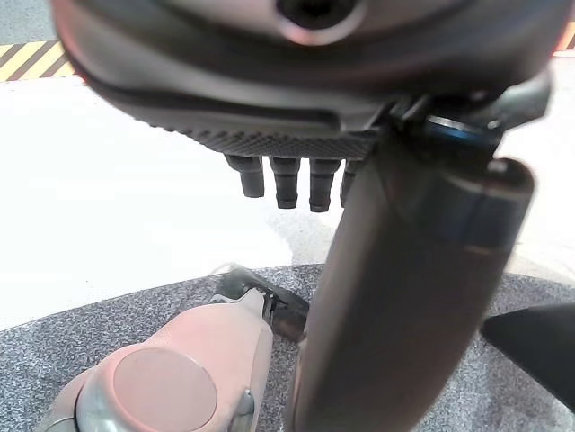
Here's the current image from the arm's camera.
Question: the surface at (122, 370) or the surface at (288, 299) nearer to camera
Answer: Looks like the surface at (122, 370).

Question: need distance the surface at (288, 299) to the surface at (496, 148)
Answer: I get 44.0cm.

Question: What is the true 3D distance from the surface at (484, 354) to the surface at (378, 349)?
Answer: Estimated: 60.4cm.

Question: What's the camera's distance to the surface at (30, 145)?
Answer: It's about 49.0cm away.

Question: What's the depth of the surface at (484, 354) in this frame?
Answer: The camera is 52.3cm from the surface at (484, 354).

